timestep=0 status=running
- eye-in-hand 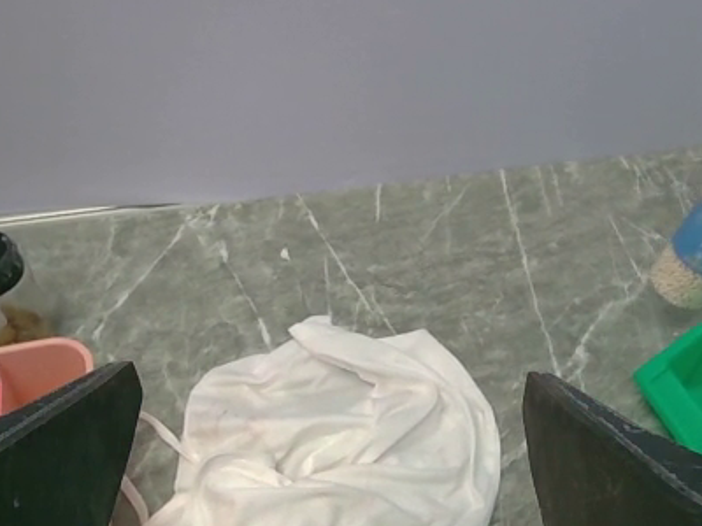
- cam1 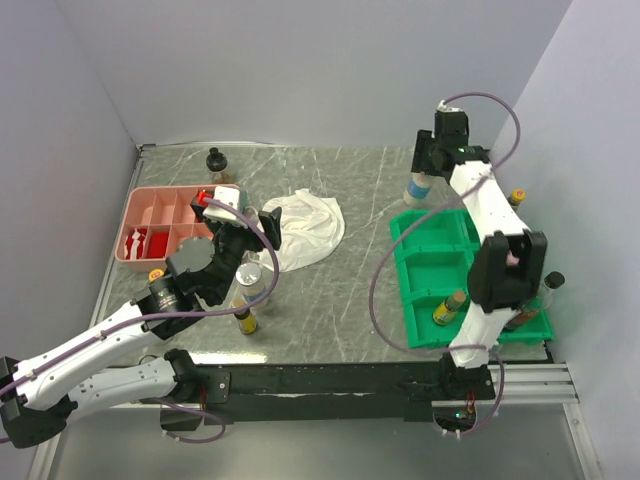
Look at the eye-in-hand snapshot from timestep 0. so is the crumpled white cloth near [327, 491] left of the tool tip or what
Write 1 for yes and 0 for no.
1

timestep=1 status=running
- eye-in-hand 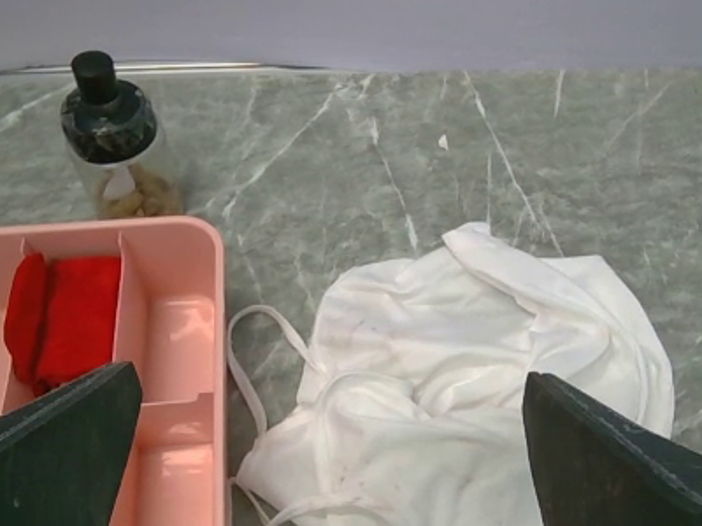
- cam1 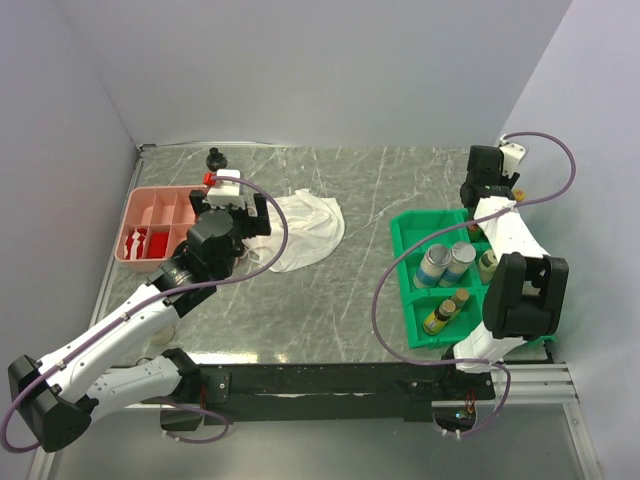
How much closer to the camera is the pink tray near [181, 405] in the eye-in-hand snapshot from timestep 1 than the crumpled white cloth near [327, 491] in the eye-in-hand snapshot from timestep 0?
93 millimetres

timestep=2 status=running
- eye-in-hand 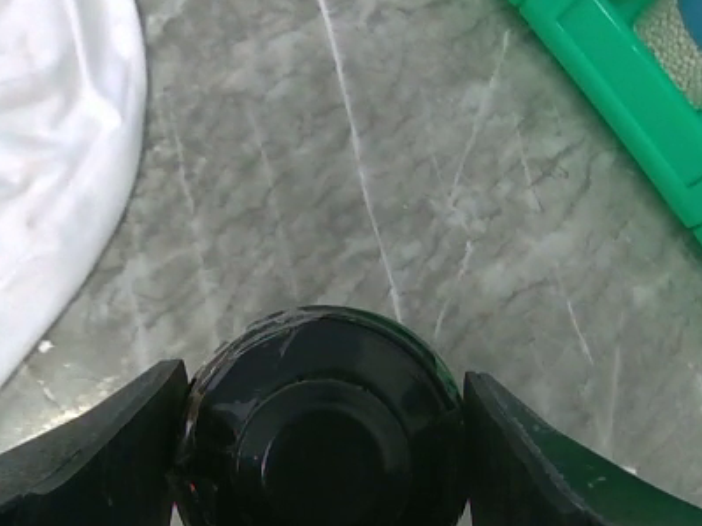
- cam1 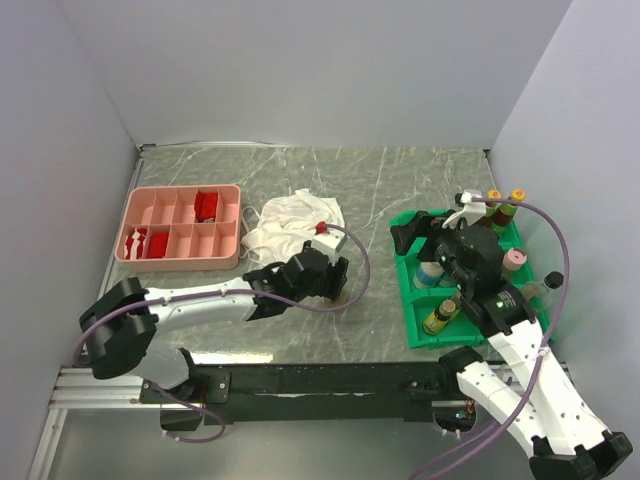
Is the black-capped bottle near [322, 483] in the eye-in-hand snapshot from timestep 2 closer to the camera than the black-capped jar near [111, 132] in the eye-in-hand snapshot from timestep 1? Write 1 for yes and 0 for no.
1

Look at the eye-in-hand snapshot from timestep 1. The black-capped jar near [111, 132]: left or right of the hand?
Left

